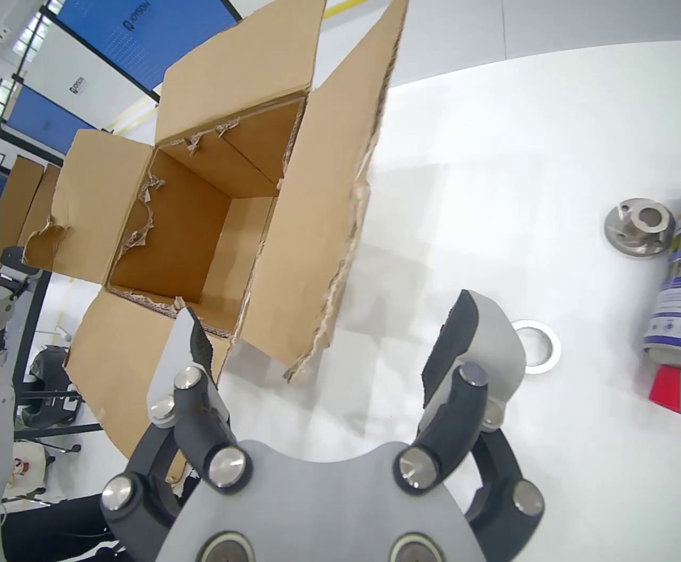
the point at x=404, y=384 camera distance - 28.6 cm.
extra camera distance the point at x=168, y=34 compared to the point at x=486, y=112 - 154.1 cm.
real distance the point at x=404, y=384 to the point at x=486, y=112 - 34.9 cm.
the point at x=301, y=416 distance from viewpoint - 33.6 cm.
the point at x=517, y=163 observed depth - 27.6 cm.
the point at x=126, y=258 distance from the point at x=168, y=34 - 265.1 cm.
est. distance the point at x=301, y=416 to the point at x=87, y=222 - 41.5 cm.
the point at x=126, y=258 depth value - 37.4 cm.
